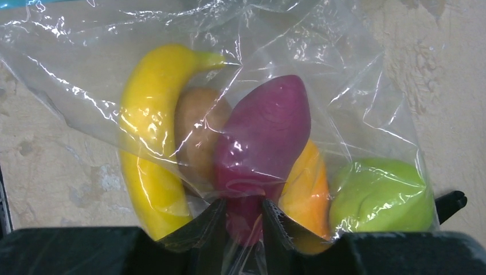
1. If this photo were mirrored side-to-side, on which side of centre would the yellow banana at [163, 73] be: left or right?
right
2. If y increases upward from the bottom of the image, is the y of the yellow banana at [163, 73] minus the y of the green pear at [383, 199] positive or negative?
positive
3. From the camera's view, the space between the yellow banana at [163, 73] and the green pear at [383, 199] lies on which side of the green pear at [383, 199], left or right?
left
